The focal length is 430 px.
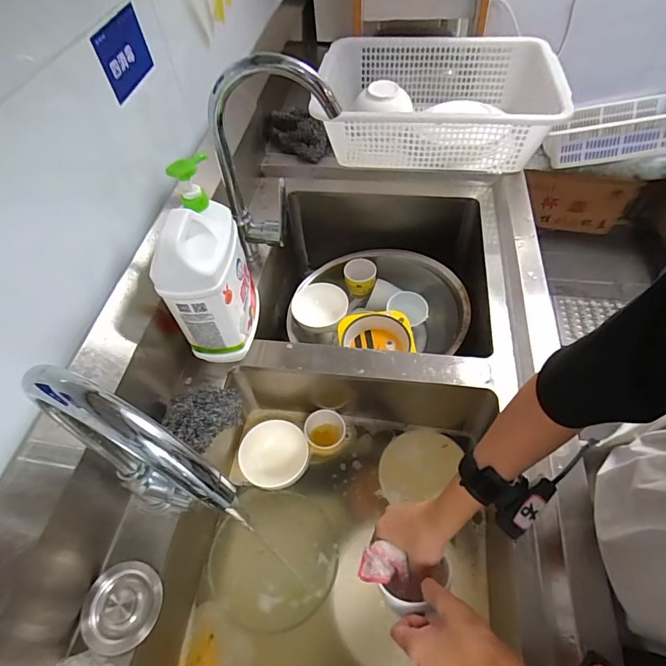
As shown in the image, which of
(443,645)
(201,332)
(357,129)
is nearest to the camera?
(443,645)

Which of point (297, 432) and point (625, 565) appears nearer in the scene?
point (625, 565)

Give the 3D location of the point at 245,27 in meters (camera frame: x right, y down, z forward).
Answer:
(-0.259, -0.906, 1.283)

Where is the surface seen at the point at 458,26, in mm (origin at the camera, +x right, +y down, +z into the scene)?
(310, -756, 1066)

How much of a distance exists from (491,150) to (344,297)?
0.402 metres

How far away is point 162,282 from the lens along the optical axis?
51.2cm

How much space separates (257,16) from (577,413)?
145.9cm

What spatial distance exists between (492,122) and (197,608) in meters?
0.903

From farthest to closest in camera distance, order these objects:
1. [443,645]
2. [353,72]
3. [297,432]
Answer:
[353,72] > [297,432] > [443,645]

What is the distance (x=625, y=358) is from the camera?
1.068 ft

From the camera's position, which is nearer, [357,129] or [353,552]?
[353,552]

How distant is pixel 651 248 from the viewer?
1760 mm

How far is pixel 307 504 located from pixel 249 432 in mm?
153

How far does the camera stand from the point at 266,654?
1.863 feet

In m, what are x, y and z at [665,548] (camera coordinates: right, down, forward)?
(0.293, 0.190, 0.381)

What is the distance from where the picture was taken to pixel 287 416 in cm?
77.5

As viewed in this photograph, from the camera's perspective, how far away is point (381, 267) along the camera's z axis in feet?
3.251

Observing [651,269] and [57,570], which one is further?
[651,269]

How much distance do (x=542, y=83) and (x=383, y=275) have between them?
0.559m

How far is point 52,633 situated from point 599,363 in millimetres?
602

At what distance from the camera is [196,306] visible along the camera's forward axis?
542 millimetres

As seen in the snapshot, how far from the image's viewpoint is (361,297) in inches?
37.16

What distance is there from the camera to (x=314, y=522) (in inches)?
26.61
